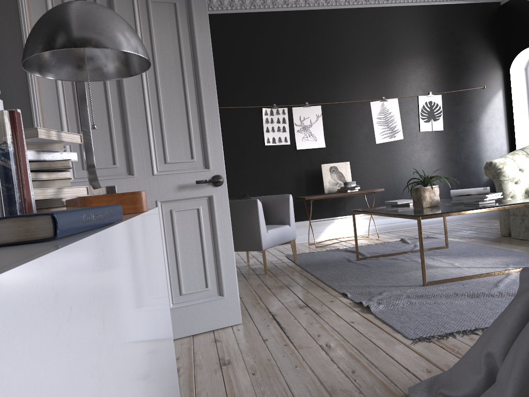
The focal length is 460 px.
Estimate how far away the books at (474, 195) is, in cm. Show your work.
Edge pixels: (452, 197), (502, 195)
Actual size: about 44.4 cm
Size in the image = sqrt((502 - 452)^2 + (197 - 195)^2) = 50 px
Distance = focal length * actual size / size in the image = 460 * 44.4 / 50 = 408.5 cm
